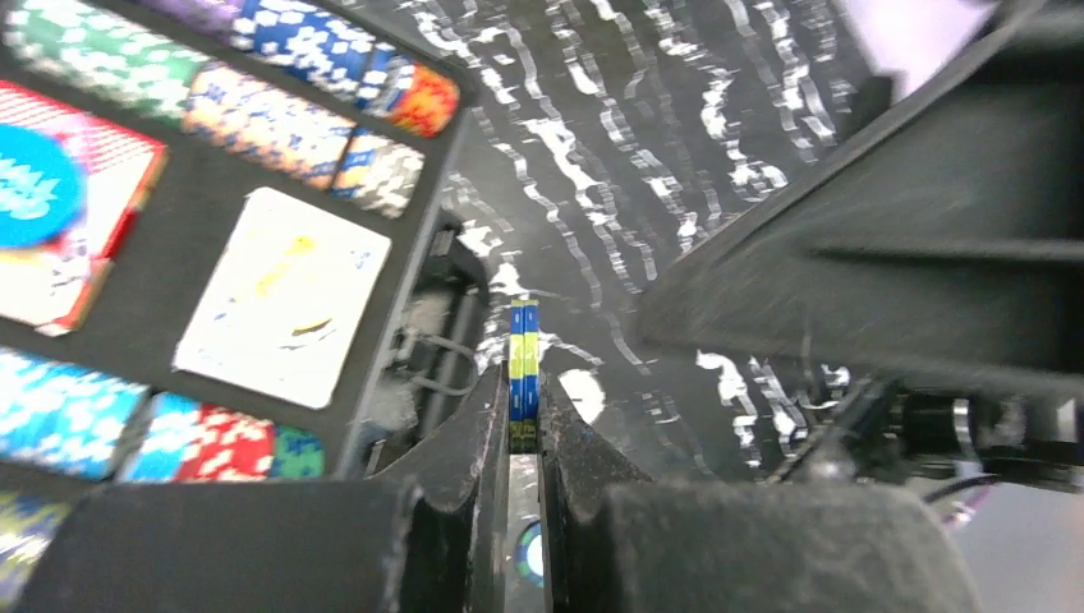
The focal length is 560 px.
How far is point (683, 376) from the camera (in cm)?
41.2
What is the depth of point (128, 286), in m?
0.239
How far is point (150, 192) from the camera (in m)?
0.248
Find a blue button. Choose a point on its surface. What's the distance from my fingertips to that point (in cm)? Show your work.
Where the fingertips would meet: at (523, 377), depth ≈ 14.9 cm
Blue button: at (42, 188), depth ≈ 21.4 cm
Forward = object depth - fingertip depth = 21.4 - 14.9 = 6.5 cm
Right of the fingertips ≈ -18.9 cm
Down from the fingertips ≈ -6.6 cm
Distance = √(forward² + right² + down²) = √(6.5² + (-18.9)² + (-6.6)²) = 21.0 cm
